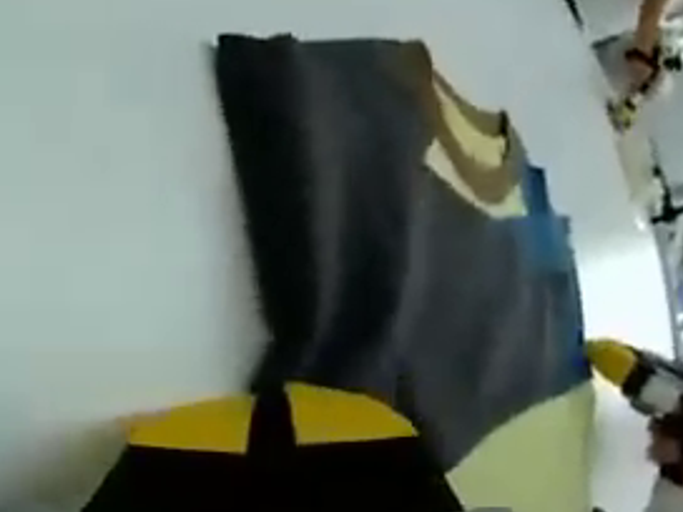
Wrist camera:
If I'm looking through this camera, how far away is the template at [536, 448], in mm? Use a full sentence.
The template at [536, 448] sits 291 mm from the camera.
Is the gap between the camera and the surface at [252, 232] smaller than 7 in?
Yes.
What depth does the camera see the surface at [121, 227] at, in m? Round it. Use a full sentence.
The distance from the camera to the surface at [121, 227] is 0.11 m.
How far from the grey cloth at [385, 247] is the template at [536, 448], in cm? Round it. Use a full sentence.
The estimated distance from the grey cloth at [385, 247] to the template at [536, 448] is 19 cm.
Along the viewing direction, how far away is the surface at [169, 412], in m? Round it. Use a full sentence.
The distance between the lens and the surface at [169, 412] is 0.10 m.
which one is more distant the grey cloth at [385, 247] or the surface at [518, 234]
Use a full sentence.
Of the grey cloth at [385, 247] and the surface at [518, 234], the one sitting further away is the surface at [518, 234].
